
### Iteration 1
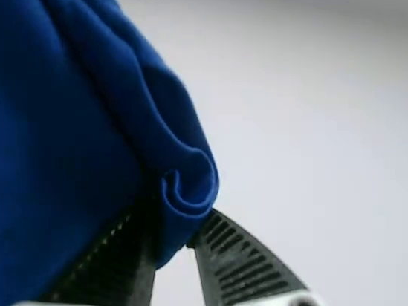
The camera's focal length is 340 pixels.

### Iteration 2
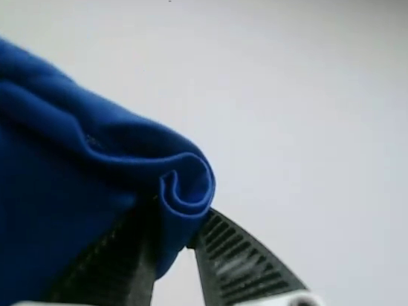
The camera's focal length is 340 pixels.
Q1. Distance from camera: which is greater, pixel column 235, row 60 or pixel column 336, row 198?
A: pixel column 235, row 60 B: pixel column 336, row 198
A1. A

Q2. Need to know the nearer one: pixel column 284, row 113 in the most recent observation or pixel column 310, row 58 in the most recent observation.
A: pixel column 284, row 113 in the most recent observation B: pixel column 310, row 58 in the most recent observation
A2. A

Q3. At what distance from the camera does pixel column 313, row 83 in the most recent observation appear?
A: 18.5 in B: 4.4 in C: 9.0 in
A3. A

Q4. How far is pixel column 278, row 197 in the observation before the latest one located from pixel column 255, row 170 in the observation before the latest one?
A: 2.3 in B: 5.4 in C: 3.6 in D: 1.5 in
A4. D

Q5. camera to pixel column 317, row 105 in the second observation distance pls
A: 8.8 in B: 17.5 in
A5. B

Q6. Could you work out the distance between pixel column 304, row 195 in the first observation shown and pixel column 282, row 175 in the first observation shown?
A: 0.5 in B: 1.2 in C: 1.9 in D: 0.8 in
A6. B

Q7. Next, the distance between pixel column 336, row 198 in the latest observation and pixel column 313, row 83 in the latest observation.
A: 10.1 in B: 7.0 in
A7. B

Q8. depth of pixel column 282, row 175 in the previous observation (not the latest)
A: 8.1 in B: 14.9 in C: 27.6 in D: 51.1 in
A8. B

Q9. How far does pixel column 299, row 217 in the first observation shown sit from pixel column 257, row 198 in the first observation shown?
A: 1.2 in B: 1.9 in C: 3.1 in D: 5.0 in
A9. B

